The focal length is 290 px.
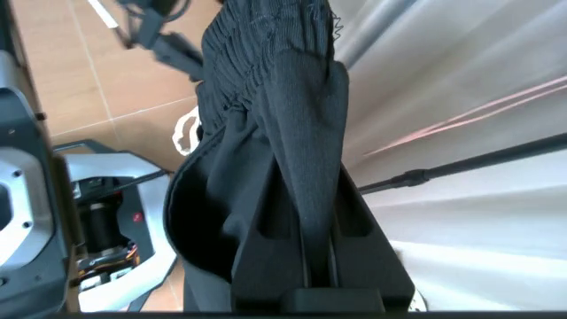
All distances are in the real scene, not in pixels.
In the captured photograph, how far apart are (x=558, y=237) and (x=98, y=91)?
1.537 metres

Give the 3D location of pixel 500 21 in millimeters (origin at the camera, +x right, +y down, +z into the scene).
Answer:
(408, -257, 526)

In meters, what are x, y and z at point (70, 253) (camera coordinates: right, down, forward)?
(-0.266, 0.119, 0.357)

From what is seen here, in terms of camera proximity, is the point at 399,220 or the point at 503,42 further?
the point at 399,220

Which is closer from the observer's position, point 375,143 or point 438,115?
point 438,115

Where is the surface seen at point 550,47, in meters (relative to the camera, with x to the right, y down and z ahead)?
(0.446, -0.186, 0.468)

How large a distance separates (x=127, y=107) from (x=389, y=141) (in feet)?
3.523

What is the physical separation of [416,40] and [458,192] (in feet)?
1.364

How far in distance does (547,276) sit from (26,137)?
3.172 feet

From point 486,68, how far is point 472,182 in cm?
28.6

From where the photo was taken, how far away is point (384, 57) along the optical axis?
0.837 meters

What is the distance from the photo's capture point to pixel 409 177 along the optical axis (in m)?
0.587

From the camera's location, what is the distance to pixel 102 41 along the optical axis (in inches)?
49.46

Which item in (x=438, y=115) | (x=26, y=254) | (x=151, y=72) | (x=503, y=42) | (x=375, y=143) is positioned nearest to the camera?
(x=26, y=254)

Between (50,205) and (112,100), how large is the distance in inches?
40.34

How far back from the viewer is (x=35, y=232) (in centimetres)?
32.3

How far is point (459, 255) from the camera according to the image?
82.4 centimetres

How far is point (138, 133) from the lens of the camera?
4.008 ft

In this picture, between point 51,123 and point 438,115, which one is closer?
point 438,115

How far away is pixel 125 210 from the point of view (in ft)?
3.006

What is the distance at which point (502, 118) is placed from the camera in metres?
0.575

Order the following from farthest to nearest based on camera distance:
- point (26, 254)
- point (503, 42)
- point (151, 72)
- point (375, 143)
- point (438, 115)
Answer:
point (151, 72) → point (375, 143) → point (438, 115) → point (503, 42) → point (26, 254)

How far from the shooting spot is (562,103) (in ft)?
1.558
